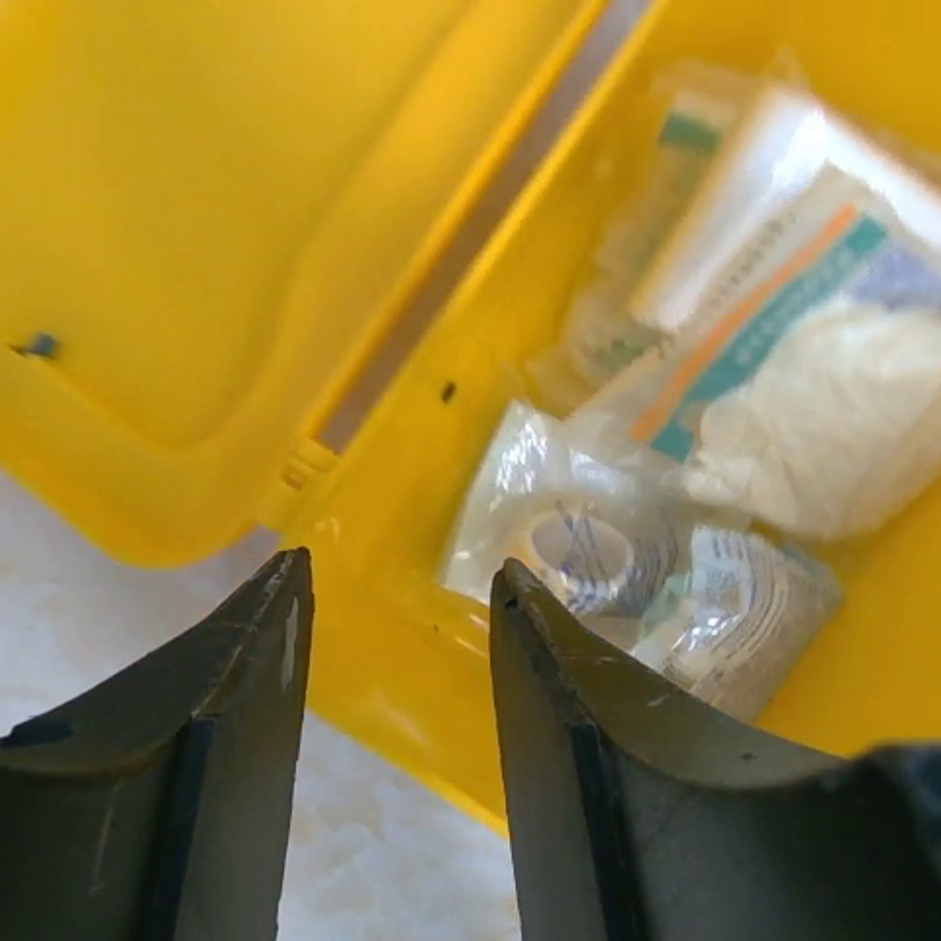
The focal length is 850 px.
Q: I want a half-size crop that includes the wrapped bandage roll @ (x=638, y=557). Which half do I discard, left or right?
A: left
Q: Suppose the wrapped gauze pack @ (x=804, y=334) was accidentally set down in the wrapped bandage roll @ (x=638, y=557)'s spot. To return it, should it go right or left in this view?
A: right
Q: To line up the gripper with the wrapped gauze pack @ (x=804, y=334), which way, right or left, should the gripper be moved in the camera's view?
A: right
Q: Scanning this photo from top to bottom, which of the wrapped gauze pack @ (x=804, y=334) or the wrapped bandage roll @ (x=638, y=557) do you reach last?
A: the wrapped bandage roll
